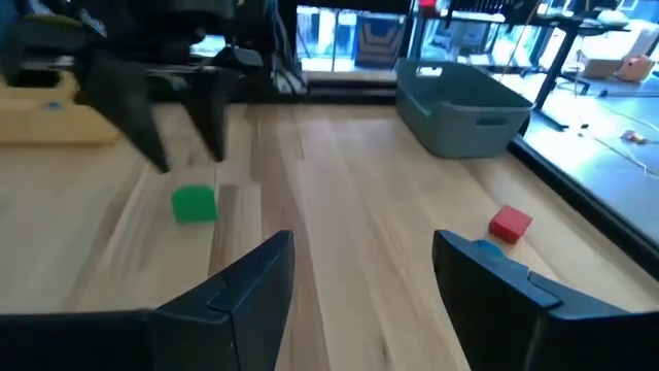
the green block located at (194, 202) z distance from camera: 0.308 meters
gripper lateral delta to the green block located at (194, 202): 0.142 meters left
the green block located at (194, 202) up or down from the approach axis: down
